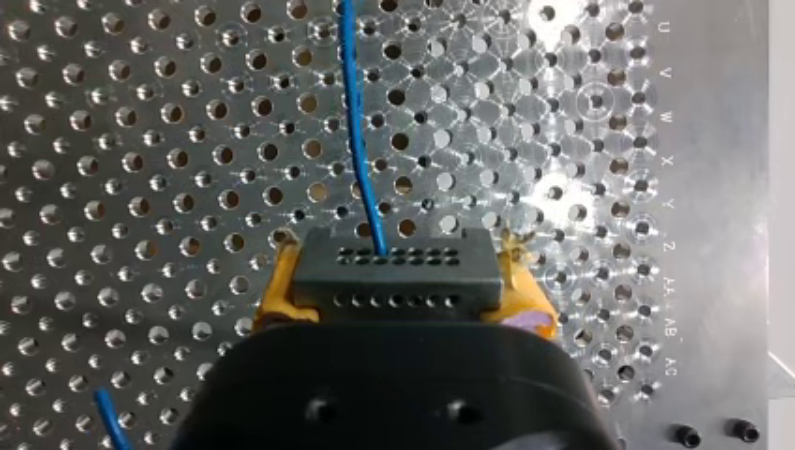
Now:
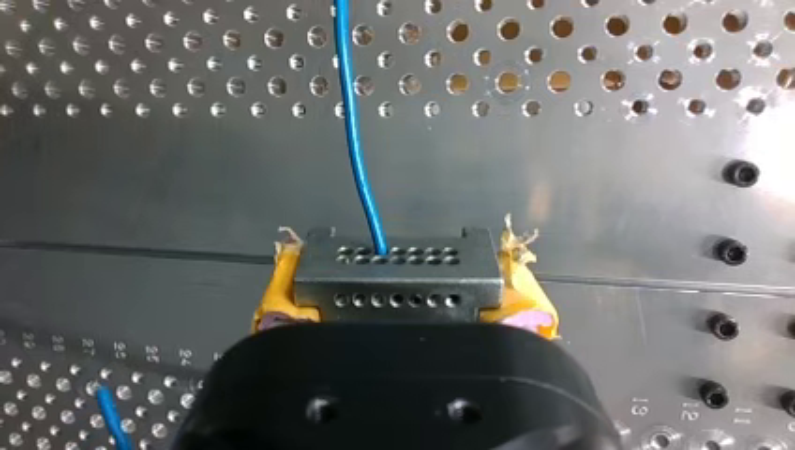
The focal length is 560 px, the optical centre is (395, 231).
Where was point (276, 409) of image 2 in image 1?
on the gripper
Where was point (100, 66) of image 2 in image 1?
out of view
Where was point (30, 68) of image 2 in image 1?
out of view
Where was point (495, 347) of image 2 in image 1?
on the gripper
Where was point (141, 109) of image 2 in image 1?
out of view
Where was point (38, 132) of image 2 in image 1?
out of view
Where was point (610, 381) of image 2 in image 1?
out of view
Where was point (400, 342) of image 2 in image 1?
on the gripper
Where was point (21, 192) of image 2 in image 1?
out of view
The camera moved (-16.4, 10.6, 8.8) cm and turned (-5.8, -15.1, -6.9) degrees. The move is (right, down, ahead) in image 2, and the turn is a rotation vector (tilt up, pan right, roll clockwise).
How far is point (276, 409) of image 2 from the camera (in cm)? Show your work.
Match in image 1: it moves with the camera, so can't triangulate
Estimated depth ~ 7.3 cm
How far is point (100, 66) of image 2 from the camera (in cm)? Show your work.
Match in image 1: out of view, so can't triangulate
Estimated depth ~ 27.0 cm
